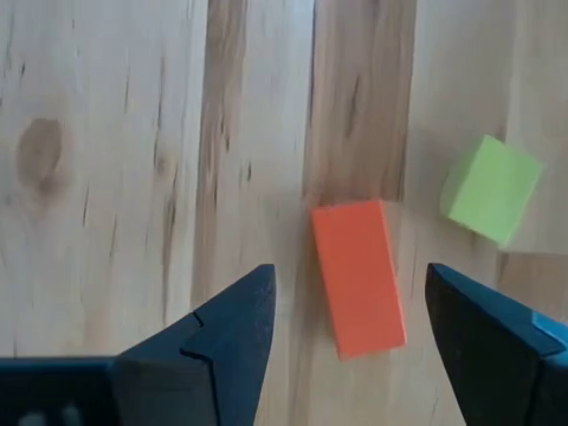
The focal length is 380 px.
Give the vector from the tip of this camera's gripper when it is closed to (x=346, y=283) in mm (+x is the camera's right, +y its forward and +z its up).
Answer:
(4, 41, -8)

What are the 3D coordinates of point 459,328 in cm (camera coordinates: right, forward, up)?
(3.9, 8.1, -2.6)

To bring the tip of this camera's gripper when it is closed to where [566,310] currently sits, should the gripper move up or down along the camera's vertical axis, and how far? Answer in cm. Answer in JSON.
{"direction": "down", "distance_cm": 2.4}

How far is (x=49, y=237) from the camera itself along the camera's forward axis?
0.162 meters

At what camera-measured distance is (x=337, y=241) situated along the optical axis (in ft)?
0.486

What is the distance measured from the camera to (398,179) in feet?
0.514

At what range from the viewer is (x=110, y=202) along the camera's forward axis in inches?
6.33

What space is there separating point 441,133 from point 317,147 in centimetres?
5.2

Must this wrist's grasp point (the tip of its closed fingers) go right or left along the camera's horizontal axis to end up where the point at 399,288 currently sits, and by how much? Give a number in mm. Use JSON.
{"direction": "right", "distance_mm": 28}

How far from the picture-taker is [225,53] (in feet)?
0.516

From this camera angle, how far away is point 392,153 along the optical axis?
0.156 meters

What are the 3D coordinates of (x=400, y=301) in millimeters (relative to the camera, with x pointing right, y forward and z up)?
(49, 158, -37)

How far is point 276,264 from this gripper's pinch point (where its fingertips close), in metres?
0.057

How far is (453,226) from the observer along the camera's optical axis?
0.157 meters

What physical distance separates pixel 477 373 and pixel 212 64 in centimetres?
14.1

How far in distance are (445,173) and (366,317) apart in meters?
0.068

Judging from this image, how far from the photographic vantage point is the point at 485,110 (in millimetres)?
154

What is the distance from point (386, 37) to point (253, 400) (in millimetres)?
142

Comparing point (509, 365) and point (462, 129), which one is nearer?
point (509, 365)

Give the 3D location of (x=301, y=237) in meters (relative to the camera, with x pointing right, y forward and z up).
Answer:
(0.007, 0.159, -0.010)

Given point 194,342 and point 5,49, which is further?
point 5,49

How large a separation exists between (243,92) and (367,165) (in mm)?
58

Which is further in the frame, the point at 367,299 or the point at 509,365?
the point at 367,299

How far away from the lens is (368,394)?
0.526ft

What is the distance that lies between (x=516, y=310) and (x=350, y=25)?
0.129 m
